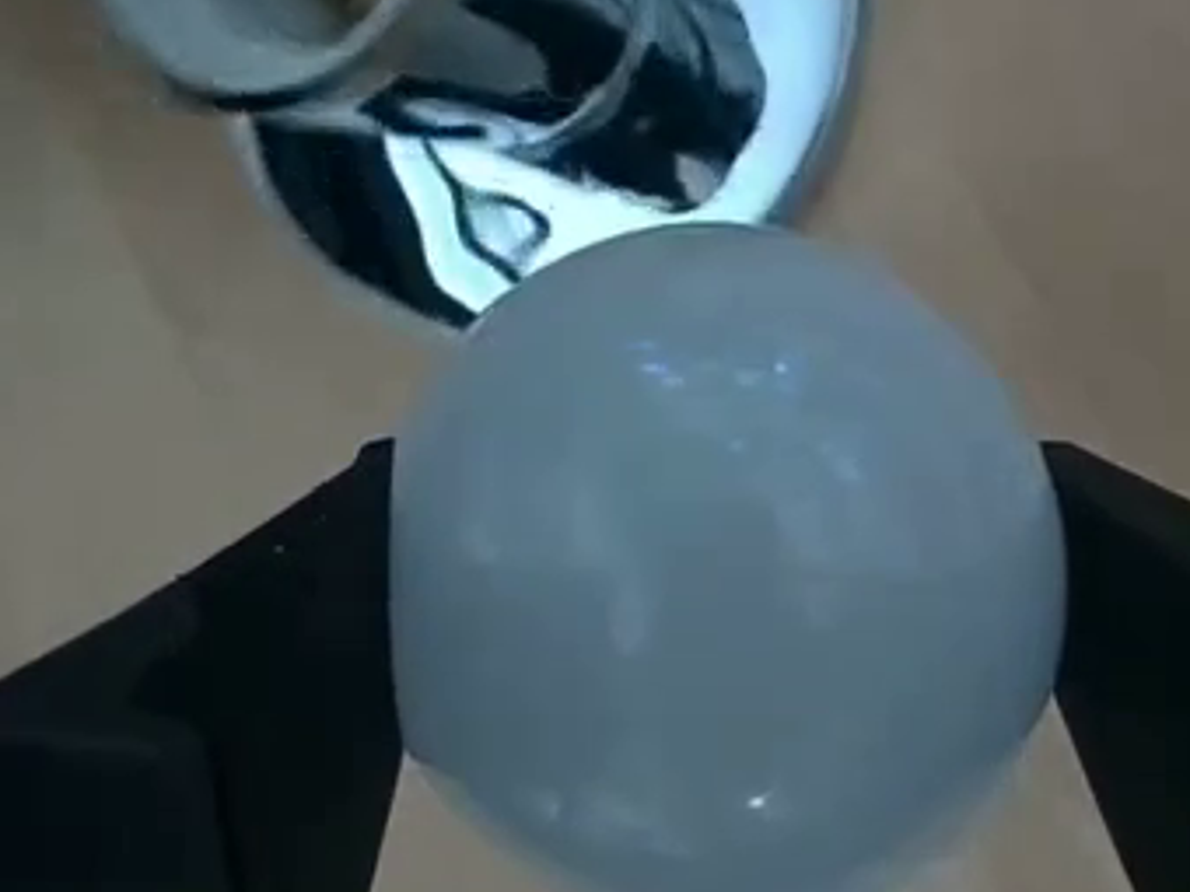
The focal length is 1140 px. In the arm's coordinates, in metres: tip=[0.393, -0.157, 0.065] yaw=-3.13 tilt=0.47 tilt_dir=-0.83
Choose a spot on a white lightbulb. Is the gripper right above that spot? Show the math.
White lightbulb: at (708, 522)
Spot straight below the gripper: (725, 478)
Offset right in the picture ≈ 0.005 m
Offset up in the picture ≈ 0.002 m
Picture right, in the arm's axes = (cos(yaw), sin(yaw)) = (cos(-3.13), sin(-3.13)) = (-1.000, -0.012)
Picture up, in the arm's axes = (-sin(yaw), cos(yaw)) = (0.012, -1.000)
Move = offset right × picture right + offset up × picture up = 0.005 × (-1.000, -0.012) + 0.002 × (0.012, -1.000) = (-0.005, -0.002) m
Goal = tip + move = (0.393, -0.157) + (-0.005, -0.002) = (0.388, -0.159) m
Length of the move = √((-0.005)² + (-0.002)²) = 0.005 m
Lined up (within 0.02 m)? 0.005 < 0.02, so yes
